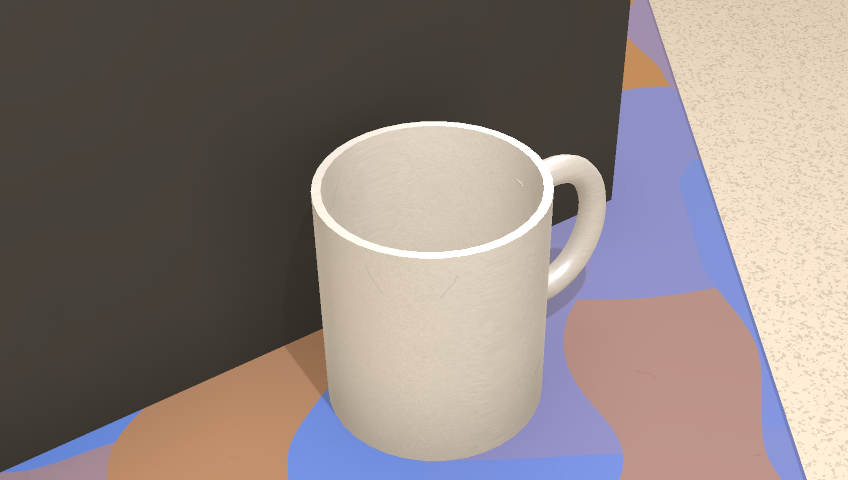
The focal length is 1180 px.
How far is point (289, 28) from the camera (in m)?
0.371
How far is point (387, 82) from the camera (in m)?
0.406
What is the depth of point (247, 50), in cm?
36.6
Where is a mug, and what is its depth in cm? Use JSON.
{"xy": [448, 314], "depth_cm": 35.5}
